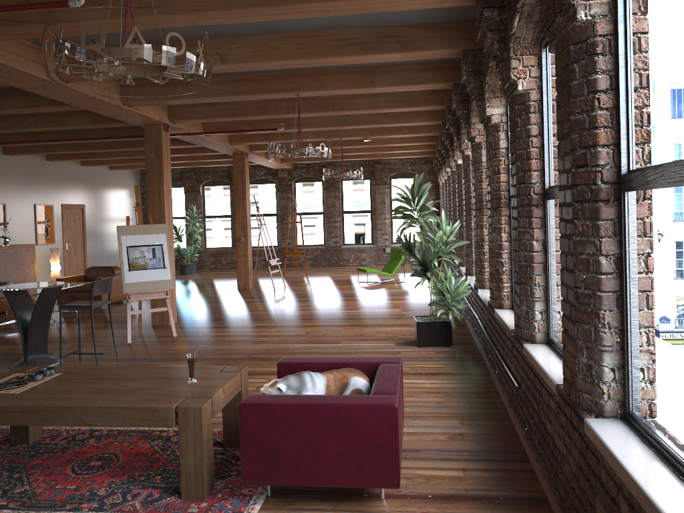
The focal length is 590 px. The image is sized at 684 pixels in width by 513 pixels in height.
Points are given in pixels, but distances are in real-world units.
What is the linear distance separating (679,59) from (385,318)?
24.1 feet

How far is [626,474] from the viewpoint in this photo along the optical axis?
2.04 m

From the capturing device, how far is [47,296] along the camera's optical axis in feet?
22.1

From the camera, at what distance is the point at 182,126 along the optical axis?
31.2ft

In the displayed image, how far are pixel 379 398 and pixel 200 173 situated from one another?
53.0 ft

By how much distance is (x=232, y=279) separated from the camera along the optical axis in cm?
1576

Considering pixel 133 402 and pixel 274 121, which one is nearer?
pixel 133 402

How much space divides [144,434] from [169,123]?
571 centimetres

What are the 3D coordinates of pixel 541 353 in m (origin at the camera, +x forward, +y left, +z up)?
(3.72, -1.26, -0.78)

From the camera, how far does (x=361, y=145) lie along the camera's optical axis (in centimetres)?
1303

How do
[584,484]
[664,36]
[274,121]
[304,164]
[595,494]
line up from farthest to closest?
1. [304,164]
2. [274,121]
3. [584,484]
4. [595,494]
5. [664,36]

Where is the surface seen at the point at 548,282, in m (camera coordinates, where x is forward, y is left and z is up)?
(3.94, -1.37, -0.35)

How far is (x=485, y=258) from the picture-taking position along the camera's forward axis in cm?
689

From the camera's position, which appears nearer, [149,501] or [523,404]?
[149,501]

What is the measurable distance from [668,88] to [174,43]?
2.06 meters

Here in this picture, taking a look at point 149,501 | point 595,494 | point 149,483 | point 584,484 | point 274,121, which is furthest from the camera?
point 274,121

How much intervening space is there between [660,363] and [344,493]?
198 centimetres

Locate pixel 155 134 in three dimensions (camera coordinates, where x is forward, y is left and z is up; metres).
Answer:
(9.01, 2.83, 1.44)

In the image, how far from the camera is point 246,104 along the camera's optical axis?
8.82 m

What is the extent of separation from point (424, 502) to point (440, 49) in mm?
3977

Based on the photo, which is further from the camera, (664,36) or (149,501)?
(149,501)

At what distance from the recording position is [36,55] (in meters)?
5.86

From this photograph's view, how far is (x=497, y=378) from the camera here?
541 centimetres
